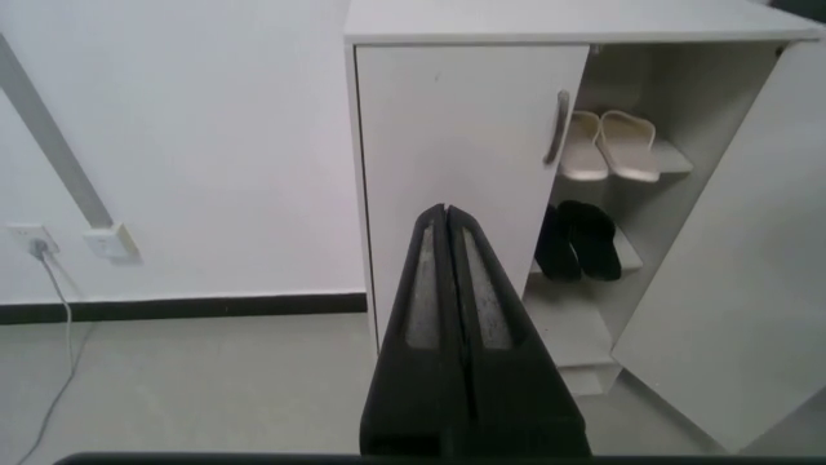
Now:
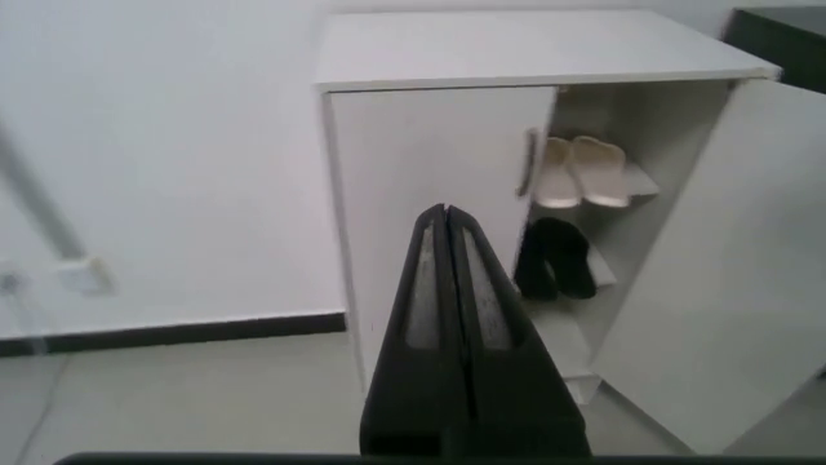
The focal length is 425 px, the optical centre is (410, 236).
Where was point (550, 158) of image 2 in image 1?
[578, 130]
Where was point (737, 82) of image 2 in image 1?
[786, 45]
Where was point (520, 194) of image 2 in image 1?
[548, 161]
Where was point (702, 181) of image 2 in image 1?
[740, 154]
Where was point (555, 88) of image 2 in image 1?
[589, 47]
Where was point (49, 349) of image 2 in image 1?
[74, 317]
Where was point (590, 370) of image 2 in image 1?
[610, 356]
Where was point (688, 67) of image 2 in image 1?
[732, 28]
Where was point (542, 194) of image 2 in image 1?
[570, 165]
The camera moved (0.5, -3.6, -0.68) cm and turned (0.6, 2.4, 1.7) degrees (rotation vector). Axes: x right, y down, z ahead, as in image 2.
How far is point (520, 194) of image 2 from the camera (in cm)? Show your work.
Match in image 1: (548, 161)
Lens distortion: small
With the camera's turn undone = (548, 161) rotated by (-0.6, -2.4, -1.7) degrees = (526, 163)
Disparity in y = 163 - 194 = -31 px
Pixels from centre = 163 - 236 = -73 px
Depth = (focal length * move down - pixels from centre * move ahead) / disparity = (425 * (-3.6) - (-73) * (-0.68)) / (-31) = (-1530 - 49.64) / (-31) = -1579.64 / (-31) = 51.0 cm
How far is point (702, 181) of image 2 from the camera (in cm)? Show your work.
Match in image 1: (740, 154)
Lens distortion: small
With the camera's turn undone = (740, 154) rotated by (-0.6, -2.4, -1.7) degrees = (709, 152)
Disparity in y = 152 - 181 = -29 px
Pixels from centre = 152 - 236 = -84 px
Depth = (focal length * move down - pixels from centre * move ahead) / disparity = (425 * (-3.6) - (-84) * (-0.68)) / (-29) = (-1530 - 57.12) / (-29) = -1587.12 / (-29) = 54.7 cm
